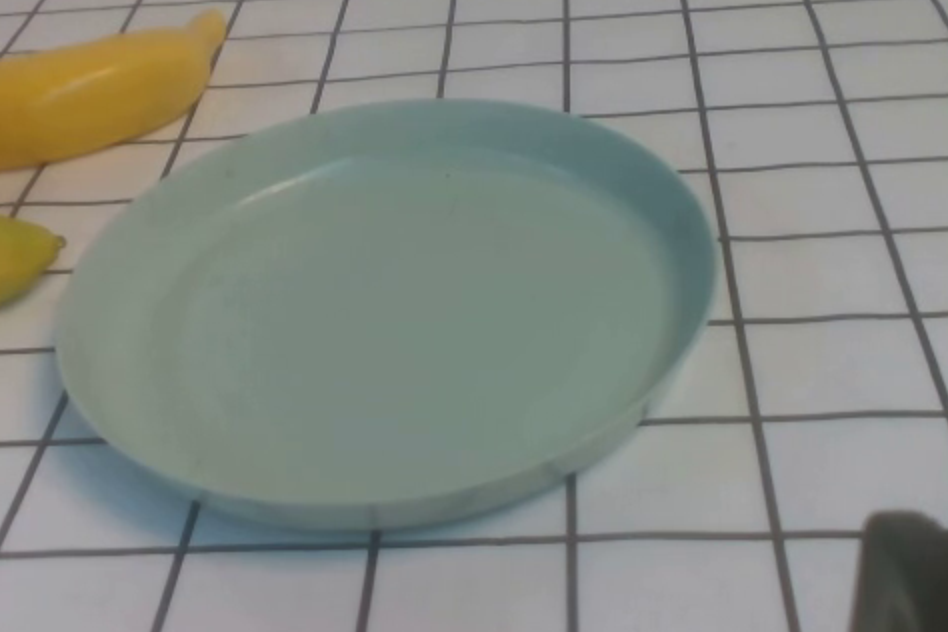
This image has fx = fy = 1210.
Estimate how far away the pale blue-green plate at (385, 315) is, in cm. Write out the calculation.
Physical size: about 18.7 cm
Edges: (59, 327), (709, 303)
Apparent size = sqrt((709 - 59)^2 + (327 - 303)^2) = 650 px
Depth = focal length * physical size / apparent size = 1210 * 18.7 / 650 = 34.8 cm
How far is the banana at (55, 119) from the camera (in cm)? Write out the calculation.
Physical size: about 3.9 cm
Edges: (43, 52), (62, 158)
Apparent size = sqrt((62 - 43)^2 + (158 - 52)^2) = 108 px
Depth = focal length * physical size / apparent size = 1210 * 3.9 / 108 = 43.7 cm
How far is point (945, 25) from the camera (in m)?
0.483
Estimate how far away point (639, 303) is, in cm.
36.3
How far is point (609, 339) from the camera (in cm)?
35.1
